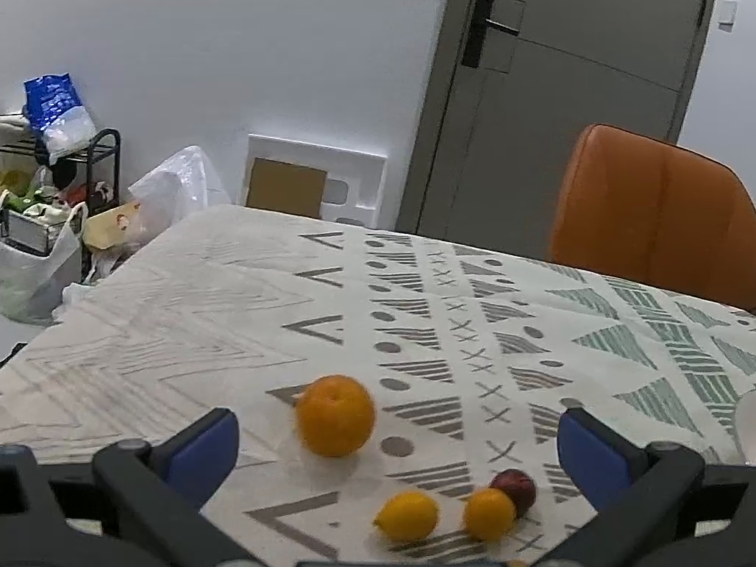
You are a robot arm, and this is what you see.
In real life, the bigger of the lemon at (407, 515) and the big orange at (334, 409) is the big orange.
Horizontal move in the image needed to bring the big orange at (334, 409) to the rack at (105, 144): left.
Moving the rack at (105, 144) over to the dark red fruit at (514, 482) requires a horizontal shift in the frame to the right.
